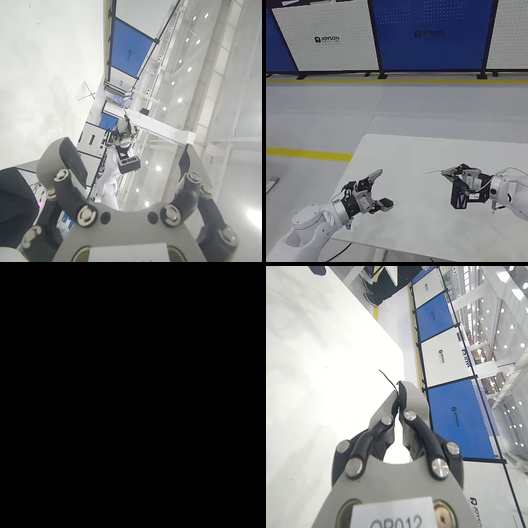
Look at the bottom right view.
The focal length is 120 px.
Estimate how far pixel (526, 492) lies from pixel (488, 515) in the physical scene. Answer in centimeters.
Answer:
494.2 centimeters
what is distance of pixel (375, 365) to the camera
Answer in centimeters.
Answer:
43.0 centimeters
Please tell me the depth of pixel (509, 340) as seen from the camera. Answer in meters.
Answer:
3.978 meters
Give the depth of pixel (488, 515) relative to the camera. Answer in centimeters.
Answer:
152.9 centimeters
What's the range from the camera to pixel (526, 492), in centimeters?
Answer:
415.1 centimeters
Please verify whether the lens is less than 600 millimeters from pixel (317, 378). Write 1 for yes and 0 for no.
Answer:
1
